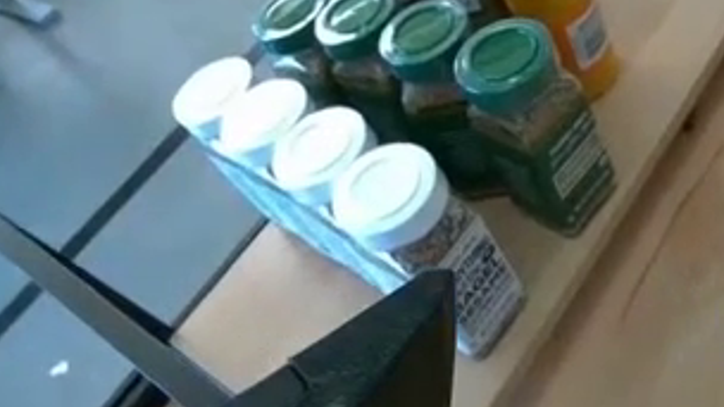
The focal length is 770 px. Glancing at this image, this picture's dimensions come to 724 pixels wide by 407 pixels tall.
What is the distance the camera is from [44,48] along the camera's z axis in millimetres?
2886

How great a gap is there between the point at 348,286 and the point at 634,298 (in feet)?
0.503

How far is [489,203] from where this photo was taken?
41.5cm

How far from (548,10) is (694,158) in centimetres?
13.1

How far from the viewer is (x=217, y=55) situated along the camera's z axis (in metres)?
2.350

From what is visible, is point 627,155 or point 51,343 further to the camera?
point 51,343

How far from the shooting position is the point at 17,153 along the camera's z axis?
2.518 metres

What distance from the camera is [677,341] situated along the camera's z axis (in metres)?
0.366

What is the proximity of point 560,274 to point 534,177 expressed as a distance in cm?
5.6

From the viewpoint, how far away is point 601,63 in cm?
41.0

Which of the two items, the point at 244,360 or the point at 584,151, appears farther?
the point at 244,360

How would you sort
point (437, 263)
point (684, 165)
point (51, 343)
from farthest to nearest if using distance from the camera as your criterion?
point (51, 343) > point (684, 165) > point (437, 263)

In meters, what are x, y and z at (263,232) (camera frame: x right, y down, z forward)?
(-0.057, 0.017, 0.489)

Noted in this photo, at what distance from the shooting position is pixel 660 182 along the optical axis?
424mm

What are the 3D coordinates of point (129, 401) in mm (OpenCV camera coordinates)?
(-133, 116, 497)

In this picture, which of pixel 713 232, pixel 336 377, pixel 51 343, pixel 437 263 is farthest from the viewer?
pixel 51 343

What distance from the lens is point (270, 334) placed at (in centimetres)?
43.8

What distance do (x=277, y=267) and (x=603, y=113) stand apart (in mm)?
207

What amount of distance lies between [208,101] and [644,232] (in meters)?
0.239

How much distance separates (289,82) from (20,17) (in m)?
3.061

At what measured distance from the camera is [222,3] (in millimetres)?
2532

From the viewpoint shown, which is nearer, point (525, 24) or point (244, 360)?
point (525, 24)

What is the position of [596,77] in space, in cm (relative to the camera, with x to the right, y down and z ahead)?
(13.0, -7.0, 41.2)
